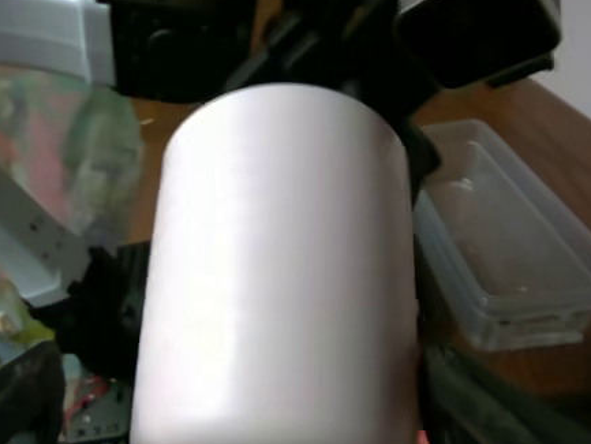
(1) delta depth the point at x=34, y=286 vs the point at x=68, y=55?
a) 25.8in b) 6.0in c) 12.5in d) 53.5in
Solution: b
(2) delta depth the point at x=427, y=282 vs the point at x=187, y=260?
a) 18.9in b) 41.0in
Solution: a
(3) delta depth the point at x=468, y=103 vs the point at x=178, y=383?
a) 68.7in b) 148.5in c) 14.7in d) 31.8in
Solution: d
